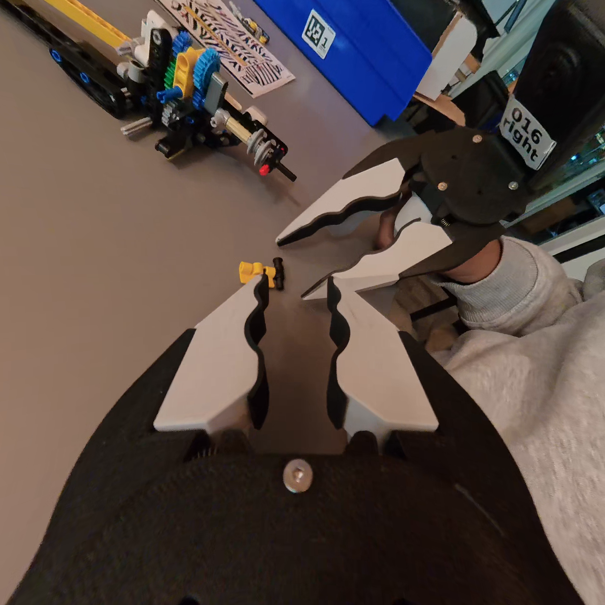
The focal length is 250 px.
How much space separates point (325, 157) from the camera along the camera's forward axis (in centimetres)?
28.7

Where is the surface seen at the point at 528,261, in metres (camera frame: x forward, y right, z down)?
(0.237, 0.211, -0.039)

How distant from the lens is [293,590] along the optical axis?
3.8cm

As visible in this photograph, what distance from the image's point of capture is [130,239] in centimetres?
14.2

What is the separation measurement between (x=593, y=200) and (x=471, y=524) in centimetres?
502.3

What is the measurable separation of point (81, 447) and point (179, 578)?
95 millimetres

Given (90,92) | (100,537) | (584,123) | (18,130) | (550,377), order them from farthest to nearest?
(550,377) → (90,92) → (18,130) → (584,123) → (100,537)

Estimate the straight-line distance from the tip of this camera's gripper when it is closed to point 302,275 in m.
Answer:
0.049

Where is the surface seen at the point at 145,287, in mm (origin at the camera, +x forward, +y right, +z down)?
(136, -84, -8)

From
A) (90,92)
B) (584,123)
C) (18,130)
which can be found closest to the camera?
(584,123)

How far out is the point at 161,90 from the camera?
0.158 m

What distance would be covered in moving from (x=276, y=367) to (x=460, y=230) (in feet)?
0.482

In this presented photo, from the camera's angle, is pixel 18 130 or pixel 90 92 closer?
pixel 18 130

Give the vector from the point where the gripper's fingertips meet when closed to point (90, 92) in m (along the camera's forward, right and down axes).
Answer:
(0.005, -0.131, -0.116)

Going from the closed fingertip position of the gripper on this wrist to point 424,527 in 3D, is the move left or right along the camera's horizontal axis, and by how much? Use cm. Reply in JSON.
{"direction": "right", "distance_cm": 2.1}

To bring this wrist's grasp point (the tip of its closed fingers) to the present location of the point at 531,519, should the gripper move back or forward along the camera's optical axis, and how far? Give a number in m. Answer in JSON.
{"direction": "back", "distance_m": 0.105}

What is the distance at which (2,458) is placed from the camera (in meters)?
0.090

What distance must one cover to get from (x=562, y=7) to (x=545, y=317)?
0.780 ft

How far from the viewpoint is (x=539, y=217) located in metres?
3.394

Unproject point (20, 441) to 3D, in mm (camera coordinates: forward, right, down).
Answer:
(93, -104, 51)

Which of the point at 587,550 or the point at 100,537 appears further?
the point at 587,550

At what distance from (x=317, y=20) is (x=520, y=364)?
0.461 meters

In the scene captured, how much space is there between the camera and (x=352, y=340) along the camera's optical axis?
0.090 m

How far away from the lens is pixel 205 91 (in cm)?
15.7

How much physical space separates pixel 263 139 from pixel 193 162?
54 millimetres

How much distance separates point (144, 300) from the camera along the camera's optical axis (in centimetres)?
13.4
